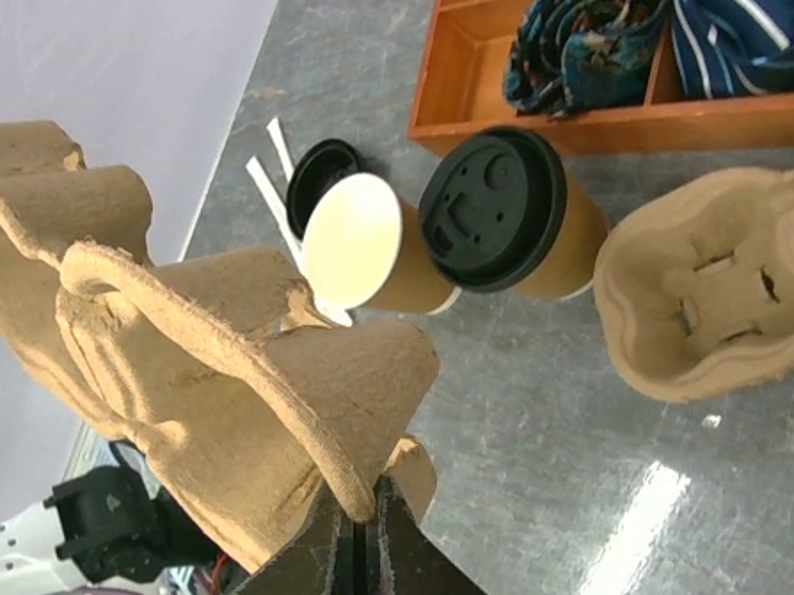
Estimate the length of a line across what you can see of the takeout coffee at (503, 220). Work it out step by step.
Physical size ≈ 10.6 cm
Endpoints: (453, 152), (560, 296)
Size in the image = sqrt((560 - 453)^2 + (296 - 152)^2) = 179 px
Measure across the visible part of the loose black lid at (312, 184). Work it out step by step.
Physical size ≈ 8.0 cm
Endpoints: (286, 211), (351, 145)
Size in the image = sqrt((351 - 286)^2 + (211 - 145)^2) = 93 px
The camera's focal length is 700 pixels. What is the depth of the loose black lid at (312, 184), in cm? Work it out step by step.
Distance from the camera = focal length * physical size / size in the image = 700 * 8.0 / 93 = 60.2 cm
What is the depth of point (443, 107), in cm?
49.6
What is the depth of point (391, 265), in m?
0.423
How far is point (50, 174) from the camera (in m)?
0.178
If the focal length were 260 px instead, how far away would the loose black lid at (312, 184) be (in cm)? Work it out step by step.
Distance from the camera = focal length * physical size / size in the image = 260 * 8.0 / 93 = 22.4 cm
